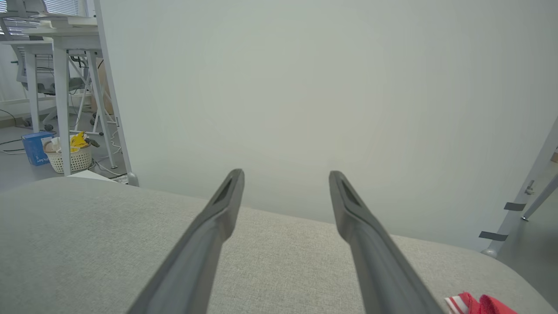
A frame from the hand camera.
sensor-to-spot at pixel [339, 252] distance:
35cm
depth to the garment near [475, 303]:
23cm
the spot at pixel [400, 21] depth (from camera):
43cm
the spot at pixel [296, 52] distance from the garment near [475, 303]:
53cm
the spot at pixel [125, 44] range from camera:
64cm
the spot at pixel [84, 34] to the spot at pixel [467, 244] straight line:
150cm
sensor-to-spot at pixel [467, 244] distance:
55cm
farther object (the spot at pixel [294, 36] | the spot at pixel [84, 34]):
the spot at pixel [84, 34]
